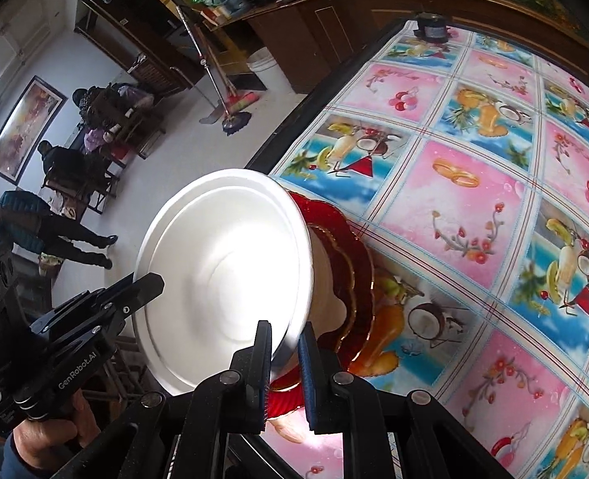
From where the picture was taken, the white plate at (222, 274) is about 7 inches away.
Seen from the camera, pixel (258, 277) lies at a depth of 7 inches.
Pixel (324, 442) and the white plate at (222, 274) sit about 7 inches from each other.
The distance between the camera and the fruit-print cloth at (470, 175) comes out to 8 inches.
The depth of pixel (222, 166) is 66 inches.
Pixel (227, 132) appears at a camera distance of 73 inches.
The distance between the camera and pixel (324, 442) comes out to 7 inches.
Pixel (371, 295) sits 7 inches from the camera.
